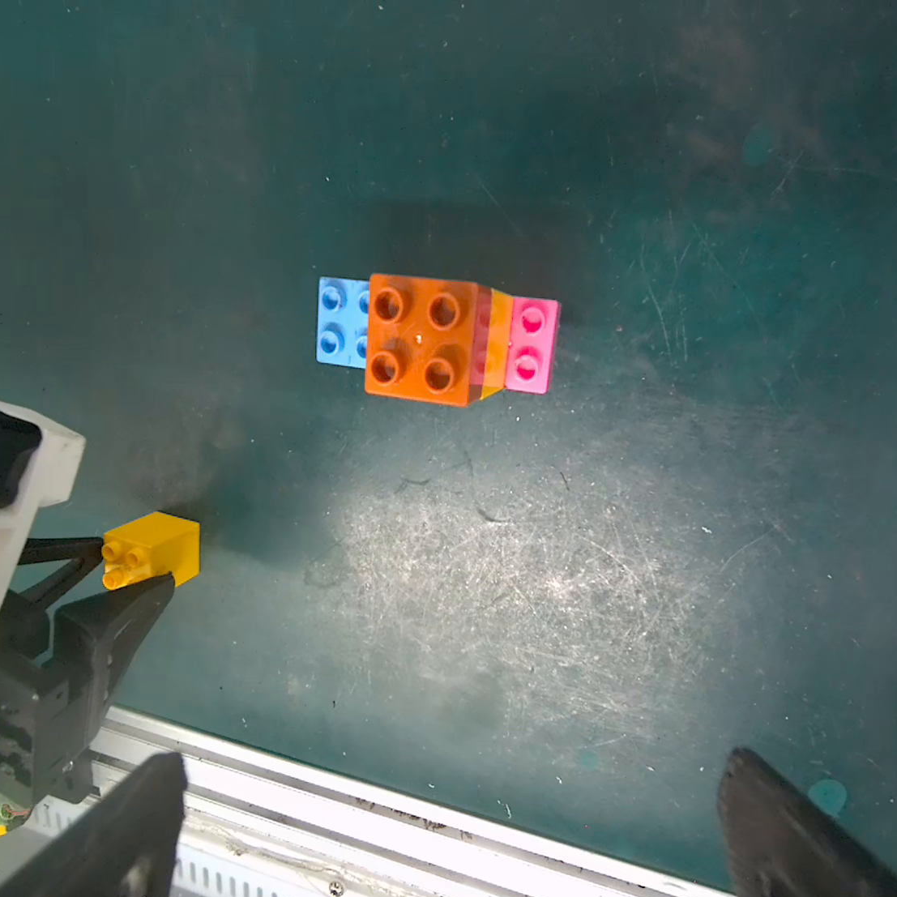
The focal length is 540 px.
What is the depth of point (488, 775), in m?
0.315
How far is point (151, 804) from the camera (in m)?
0.087
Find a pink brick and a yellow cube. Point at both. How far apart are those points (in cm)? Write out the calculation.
Pink brick: pixel (536, 315), depth ~ 20.0 cm
Yellow cube: pixel (152, 548), depth ~ 29.4 cm
Difference in the image plane ~ 21.1 cm
Depth difference = 29.4 - 20.0 = 9.4 cm
Distance = sqrt(difference in the image plane**2 + depth difference**2) = sqrt(21.1**2 + 9.4**2) = 23.1 cm
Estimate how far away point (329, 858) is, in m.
0.357
